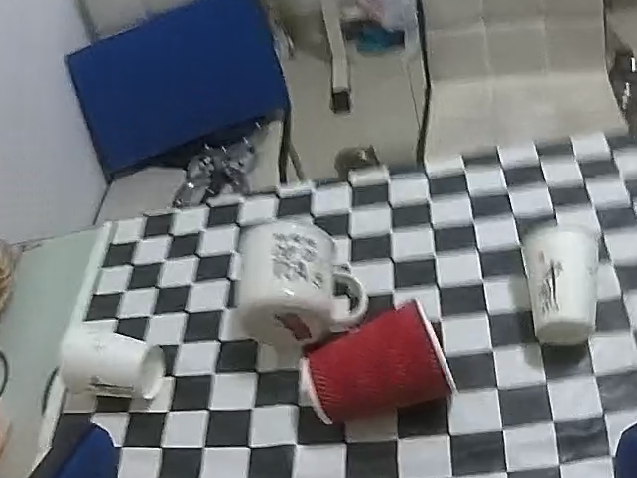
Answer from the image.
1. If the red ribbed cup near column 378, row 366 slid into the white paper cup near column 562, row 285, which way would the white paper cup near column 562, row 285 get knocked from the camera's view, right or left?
Right
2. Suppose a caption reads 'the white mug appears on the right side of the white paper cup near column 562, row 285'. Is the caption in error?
Yes
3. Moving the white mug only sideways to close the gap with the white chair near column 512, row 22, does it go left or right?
Right
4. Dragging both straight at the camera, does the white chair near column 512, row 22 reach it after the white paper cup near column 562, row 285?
Yes
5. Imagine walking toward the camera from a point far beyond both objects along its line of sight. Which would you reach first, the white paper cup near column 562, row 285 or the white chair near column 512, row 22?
The white chair
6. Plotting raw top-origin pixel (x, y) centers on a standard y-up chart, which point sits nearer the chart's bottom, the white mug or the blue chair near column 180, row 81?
The blue chair
